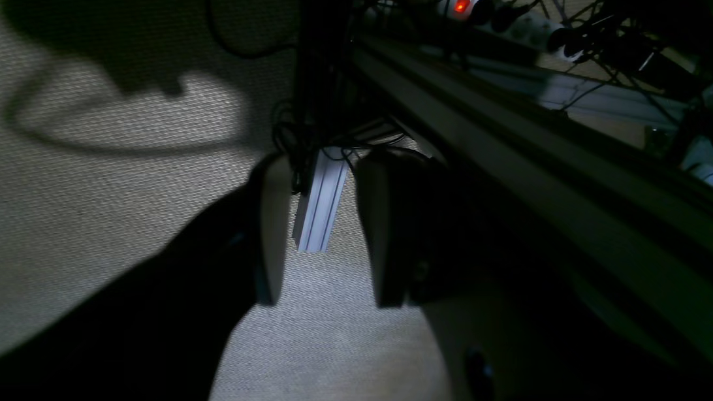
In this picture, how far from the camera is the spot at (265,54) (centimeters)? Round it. 53 centimeters.
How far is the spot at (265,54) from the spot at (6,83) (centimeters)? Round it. 37 centimeters.
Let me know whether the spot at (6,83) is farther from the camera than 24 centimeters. Yes.
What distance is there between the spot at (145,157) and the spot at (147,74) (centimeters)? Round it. 13 centimeters.
